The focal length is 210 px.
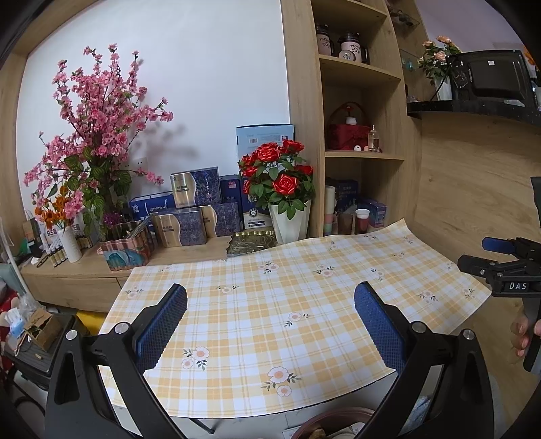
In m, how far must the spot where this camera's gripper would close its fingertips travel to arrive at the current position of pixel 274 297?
0.440

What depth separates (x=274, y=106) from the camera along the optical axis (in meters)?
0.928

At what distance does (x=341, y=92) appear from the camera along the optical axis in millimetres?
899

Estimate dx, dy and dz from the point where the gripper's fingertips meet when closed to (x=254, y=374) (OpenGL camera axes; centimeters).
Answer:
(-2.8, -25.5, -19.5)

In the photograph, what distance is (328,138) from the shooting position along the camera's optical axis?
37.09 inches

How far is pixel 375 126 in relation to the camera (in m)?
0.880

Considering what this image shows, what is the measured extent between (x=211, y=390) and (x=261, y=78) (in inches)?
47.04

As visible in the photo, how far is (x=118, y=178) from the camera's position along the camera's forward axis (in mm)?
804

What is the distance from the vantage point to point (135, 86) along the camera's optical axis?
0.676 metres

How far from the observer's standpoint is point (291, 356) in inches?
14.28

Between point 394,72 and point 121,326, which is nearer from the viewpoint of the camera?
point 121,326

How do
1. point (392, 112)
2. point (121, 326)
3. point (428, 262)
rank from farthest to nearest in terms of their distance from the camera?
point (392, 112) → point (428, 262) → point (121, 326)

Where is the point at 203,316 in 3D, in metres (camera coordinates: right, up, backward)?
(-0.168, -0.234, -0.476)

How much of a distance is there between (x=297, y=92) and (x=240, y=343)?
3.091 ft

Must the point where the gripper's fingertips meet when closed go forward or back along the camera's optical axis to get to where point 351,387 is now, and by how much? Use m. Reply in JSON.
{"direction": "forward", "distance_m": 0.144}

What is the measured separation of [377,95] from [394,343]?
1.113 m

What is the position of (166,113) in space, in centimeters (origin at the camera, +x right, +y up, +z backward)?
(-42.0, 45.3, -69.0)

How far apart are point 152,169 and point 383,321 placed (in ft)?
3.722

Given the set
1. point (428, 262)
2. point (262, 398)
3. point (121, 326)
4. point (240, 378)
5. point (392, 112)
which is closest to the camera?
point (121, 326)

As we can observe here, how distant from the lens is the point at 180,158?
0.947 metres

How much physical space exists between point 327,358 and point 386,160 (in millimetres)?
896

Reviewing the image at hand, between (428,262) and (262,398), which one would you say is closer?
(262,398)

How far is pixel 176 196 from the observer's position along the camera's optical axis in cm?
84.5

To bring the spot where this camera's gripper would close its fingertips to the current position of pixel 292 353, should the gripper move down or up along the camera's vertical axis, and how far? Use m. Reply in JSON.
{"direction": "down", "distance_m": 0.231}

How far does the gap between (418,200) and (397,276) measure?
497 millimetres

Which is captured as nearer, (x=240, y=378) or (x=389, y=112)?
(x=240, y=378)

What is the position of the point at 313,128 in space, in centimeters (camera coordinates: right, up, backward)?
(16.5, 35.1, -69.5)
